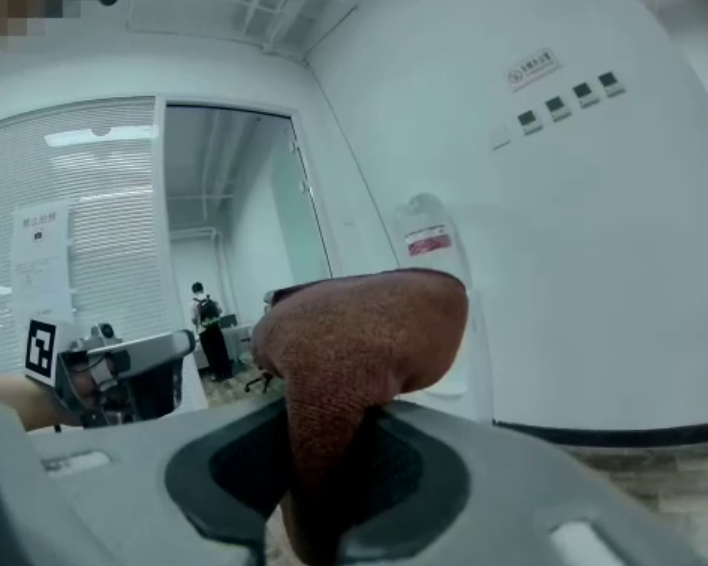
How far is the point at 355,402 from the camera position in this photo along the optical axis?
79mm

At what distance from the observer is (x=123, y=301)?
2.157 ft

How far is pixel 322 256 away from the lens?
1.41m

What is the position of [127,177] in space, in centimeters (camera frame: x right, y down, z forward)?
(-104.6, -50.5, 69.2)

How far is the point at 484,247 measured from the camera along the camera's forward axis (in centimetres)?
97.9

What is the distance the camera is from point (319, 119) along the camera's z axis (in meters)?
1.51

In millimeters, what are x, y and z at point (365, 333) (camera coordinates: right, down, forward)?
(5, 19, 85)

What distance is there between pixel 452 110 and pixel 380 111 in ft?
1.54

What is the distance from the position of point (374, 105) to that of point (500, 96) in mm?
753

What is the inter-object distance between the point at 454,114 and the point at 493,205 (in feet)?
1.56

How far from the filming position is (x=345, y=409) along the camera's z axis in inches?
3.07

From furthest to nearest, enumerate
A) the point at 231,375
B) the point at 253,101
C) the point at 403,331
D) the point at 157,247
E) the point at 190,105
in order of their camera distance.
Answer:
1. the point at 231,375
2. the point at 253,101
3. the point at 190,105
4. the point at 157,247
5. the point at 403,331

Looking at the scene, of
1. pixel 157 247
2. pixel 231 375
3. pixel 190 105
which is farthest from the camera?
pixel 231 375

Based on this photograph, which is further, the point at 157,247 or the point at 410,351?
the point at 157,247

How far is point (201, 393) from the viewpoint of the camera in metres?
0.80

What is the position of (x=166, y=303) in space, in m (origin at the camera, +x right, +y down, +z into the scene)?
(-0.796, 0.092, 0.775)

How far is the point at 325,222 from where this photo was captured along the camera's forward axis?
1.40 m

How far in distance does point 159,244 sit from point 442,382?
1.41 metres

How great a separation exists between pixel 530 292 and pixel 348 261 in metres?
1.01

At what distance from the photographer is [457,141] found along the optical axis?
3.085 ft

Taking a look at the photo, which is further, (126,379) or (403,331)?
(126,379)

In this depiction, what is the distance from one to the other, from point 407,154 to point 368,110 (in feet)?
1.48
